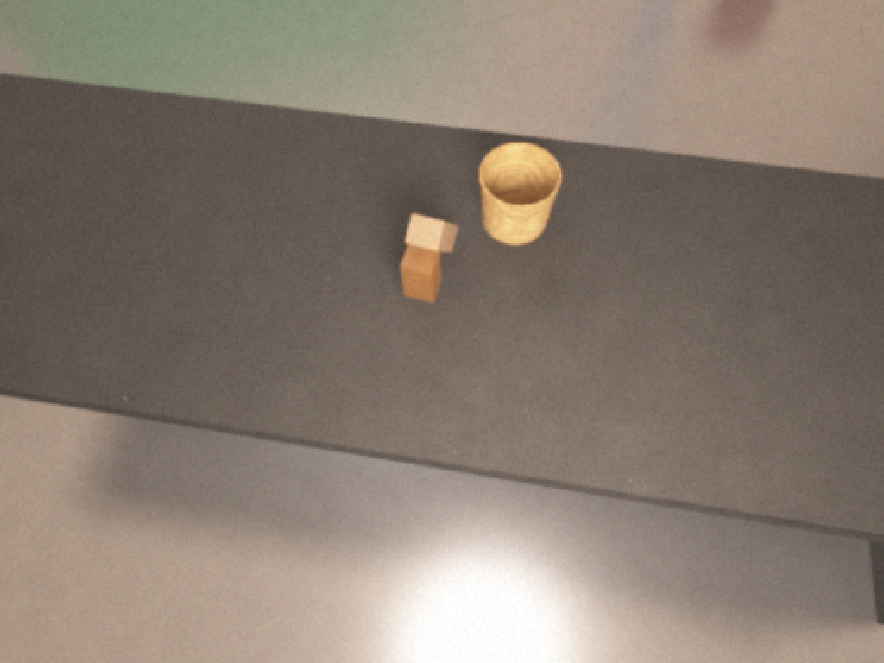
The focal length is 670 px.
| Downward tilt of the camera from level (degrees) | 64 |
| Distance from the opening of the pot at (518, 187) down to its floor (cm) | 8.9 |
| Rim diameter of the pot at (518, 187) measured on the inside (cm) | 10.2 |
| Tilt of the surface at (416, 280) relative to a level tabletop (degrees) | 90 |
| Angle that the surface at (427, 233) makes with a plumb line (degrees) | 57 |
